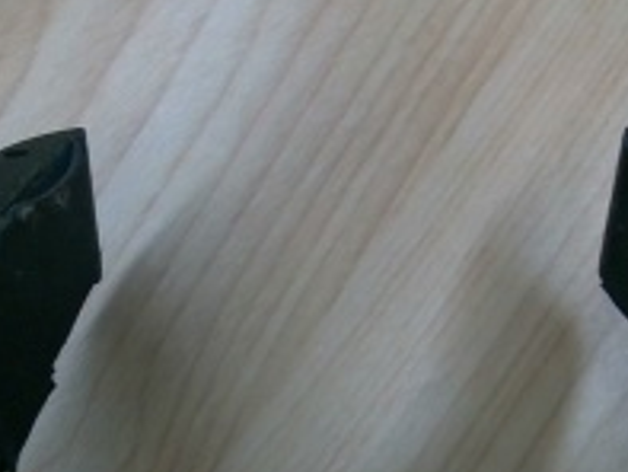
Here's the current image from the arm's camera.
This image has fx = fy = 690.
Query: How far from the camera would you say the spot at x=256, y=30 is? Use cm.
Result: 12.5 centimeters
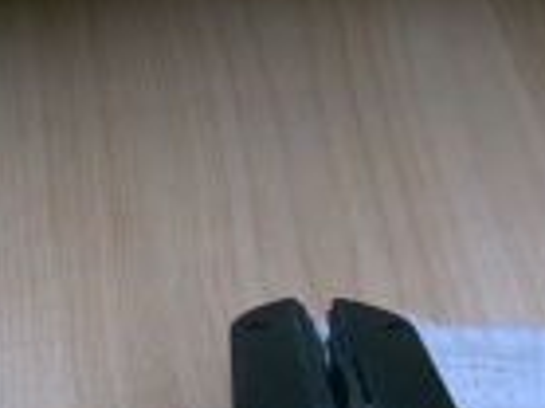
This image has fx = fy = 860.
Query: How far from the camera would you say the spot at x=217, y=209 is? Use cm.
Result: 14.6 centimeters
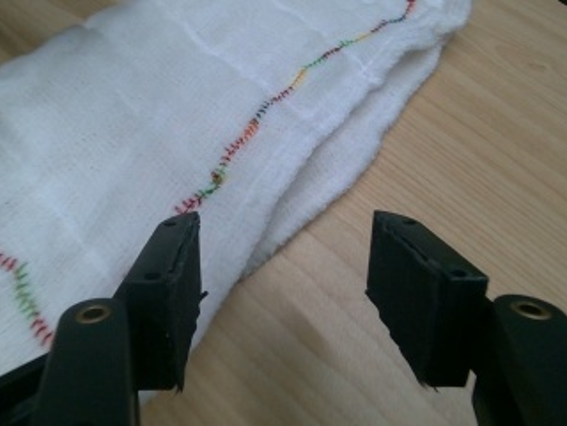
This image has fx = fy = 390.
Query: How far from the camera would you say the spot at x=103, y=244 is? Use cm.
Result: 11.2 centimeters
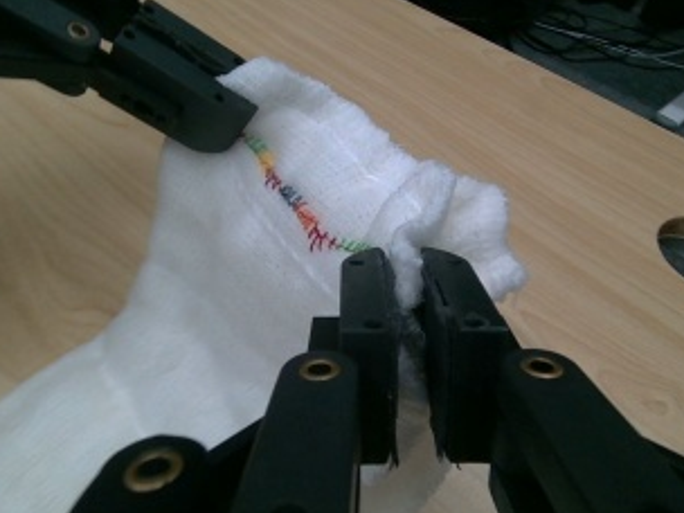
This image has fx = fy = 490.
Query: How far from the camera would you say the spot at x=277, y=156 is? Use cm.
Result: 13.6 centimeters
